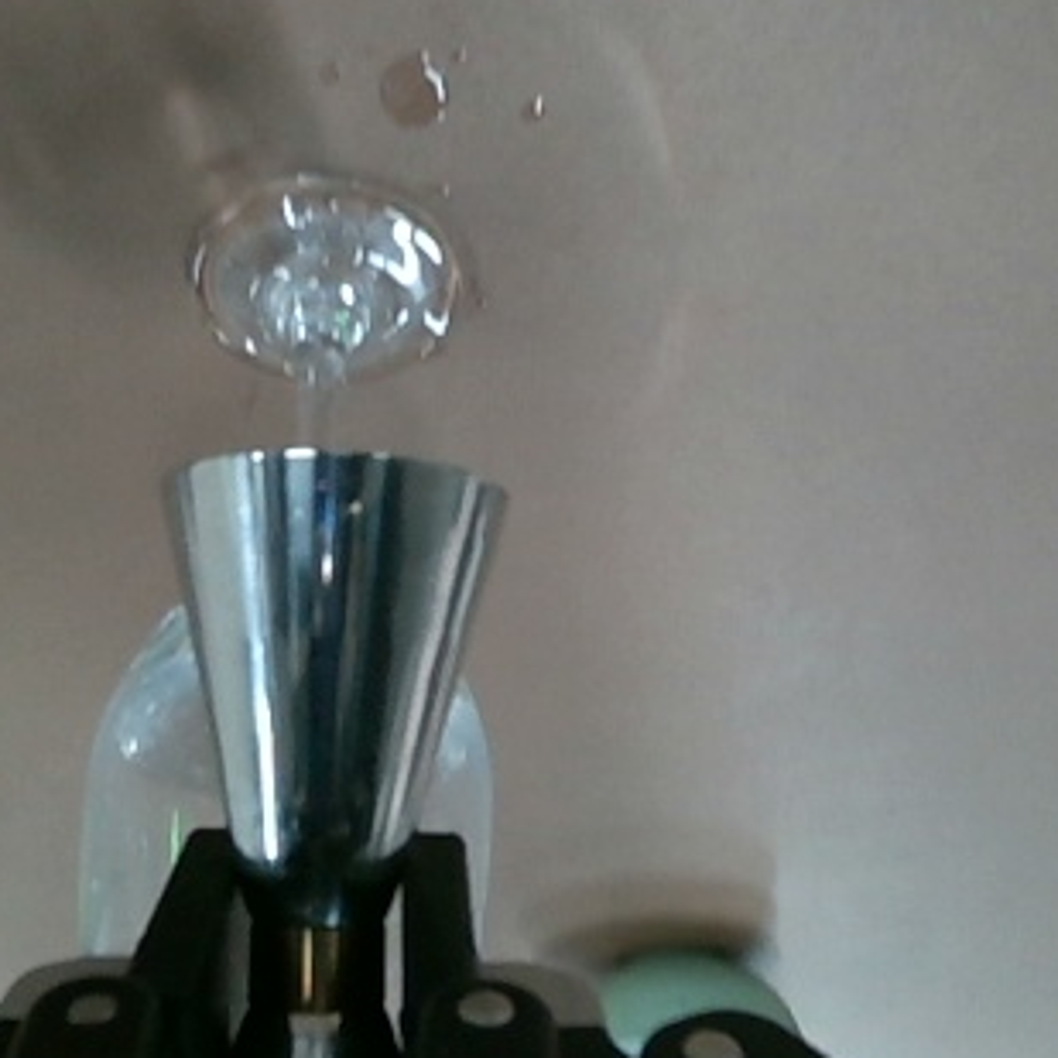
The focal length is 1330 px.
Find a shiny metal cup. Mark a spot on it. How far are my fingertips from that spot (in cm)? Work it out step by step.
Where the fingertips would meet: pixel (321, 961), depth ~ 16.4 cm
Shiny metal cup: pixel (330, 566), depth ~ 13.6 cm
Ahead = object depth - fingertip depth = 13.6 - 16.4 = -2.8 cm
Right of the fingertips ~ 0.3 cm
Down from the fingertips ~ -5.1 cm
Total distance = sqrt(ahead**2 + right**2 + down**2) = sqrt((-2.8)**2 + 0.3**2 + (-5.1)**2) = 5.8 cm
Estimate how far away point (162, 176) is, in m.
0.316
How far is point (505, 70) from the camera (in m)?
0.293
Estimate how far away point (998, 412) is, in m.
0.381
